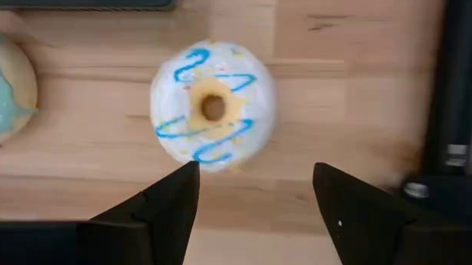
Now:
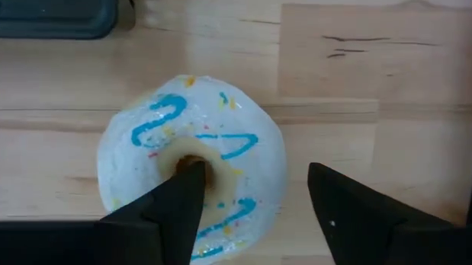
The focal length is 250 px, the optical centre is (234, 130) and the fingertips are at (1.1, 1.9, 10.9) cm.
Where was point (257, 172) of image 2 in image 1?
[255, 100]
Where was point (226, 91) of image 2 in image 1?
[236, 47]
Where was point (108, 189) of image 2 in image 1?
[157, 110]
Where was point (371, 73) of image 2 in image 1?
[342, 42]
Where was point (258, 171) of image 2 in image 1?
[255, 102]
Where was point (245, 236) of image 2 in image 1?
[247, 146]
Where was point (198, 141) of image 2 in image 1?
[216, 79]
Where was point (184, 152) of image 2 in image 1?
[206, 88]
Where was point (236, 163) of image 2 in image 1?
[240, 94]
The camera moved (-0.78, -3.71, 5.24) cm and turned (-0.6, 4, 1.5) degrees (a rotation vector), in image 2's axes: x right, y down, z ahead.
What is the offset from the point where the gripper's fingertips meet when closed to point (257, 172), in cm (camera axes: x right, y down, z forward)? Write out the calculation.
Match in image 1: (255, 100)
Lens distortion: small
With the camera's turn undone = (255, 100) rotated by (0.6, -4, -1.5) degrees = (237, 97)
Shift in y = 97 - 172 = -75 px
Pixels from centre = 97 - 130 = -33 px
Depth = (focal length · move down - pixels from centre · move ahead) / shift = (250 · (-3.71) - (-33) · 5.24) / (-75) = (-927.5 - (-172.92)) / (-75) = -754.58 / (-75) = 10.1 cm
Right of the camera = (x - centre x) · depth / focal length = (257 - 234) · 10.1 / 250 = 0.9 cm
Down from the camera = (y - centre y) · depth / focal length = (172 - 130) · 10.1 / 250 = 1.7 cm
From the fingertips = (right, down, depth) - fingertips = (0.9, 1.7, 10.1) - (1.1, 1.9, 10.9) = (-0.2, -0.2, -0.8) cm
Is that point where the fingertips would close? yes
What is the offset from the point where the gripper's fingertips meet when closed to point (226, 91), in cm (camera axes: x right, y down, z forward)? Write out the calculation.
Match in image 1: (236, 47)
Lens distortion: small
With the camera's turn undone = (236, 47) rotated by (0.6, -4, -1.5) degrees = (216, 44)
Shift in y = 44 - 91 = -47 px
Pixels from centre = 44 - 130 = -86 px
Depth = (focal length · move down - pixels from centre · move ahead) / shift = (250 · (-3.71) - (-86) · 5.24) / (-47) = (-927.5 - (-450.64)) / (-47) = -476.86 / (-47) = 10.1 cm
Right of the camera = (x - centre x) · depth / focal length = (226 - 234) · 10.1 / 250 = -0.3 cm
Down from the camera = (y - centre y) · depth / focal length = (91 - 130) · 10.1 / 250 = -1.6 cm
From the fingertips = (right, down, depth) - fingertips = (-0.3, -1.6, 10.1) - (1.1, 1.9, 10.9) = (-1.4, -3.5, -0.8) cm
Is that point where the fingertips would close? no
